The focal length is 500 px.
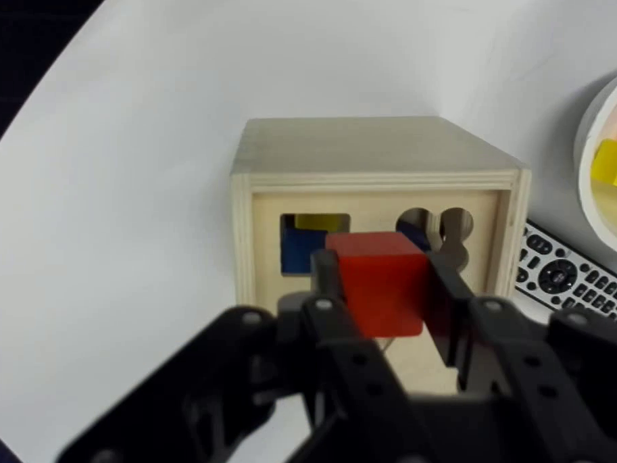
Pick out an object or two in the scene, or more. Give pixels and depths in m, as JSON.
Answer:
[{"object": "orange cube", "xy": [382, 292], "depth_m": 0.162}, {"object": "remote control", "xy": [593, 281], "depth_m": 0.396}]

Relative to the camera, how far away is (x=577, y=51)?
35.0cm

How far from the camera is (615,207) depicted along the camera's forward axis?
365mm

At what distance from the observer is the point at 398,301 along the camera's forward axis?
0.534 ft

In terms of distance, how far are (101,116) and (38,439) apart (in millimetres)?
306

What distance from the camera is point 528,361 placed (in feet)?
0.325

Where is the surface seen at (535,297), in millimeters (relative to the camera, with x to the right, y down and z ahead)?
(178, 51, 398)

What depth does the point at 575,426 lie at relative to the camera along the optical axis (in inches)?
3.14

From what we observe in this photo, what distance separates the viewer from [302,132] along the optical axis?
0.310 metres

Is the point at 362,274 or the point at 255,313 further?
the point at 362,274

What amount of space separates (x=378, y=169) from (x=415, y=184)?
0.061ft

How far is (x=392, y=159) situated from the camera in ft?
0.830

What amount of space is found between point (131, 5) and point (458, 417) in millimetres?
321

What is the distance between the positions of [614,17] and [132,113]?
33.4 centimetres

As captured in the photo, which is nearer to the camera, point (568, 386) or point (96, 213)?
point (568, 386)

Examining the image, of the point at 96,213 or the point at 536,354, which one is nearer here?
the point at 536,354

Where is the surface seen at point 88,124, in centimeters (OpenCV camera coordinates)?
(-15.4, -7.5, 34.1)

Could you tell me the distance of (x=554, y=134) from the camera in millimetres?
371
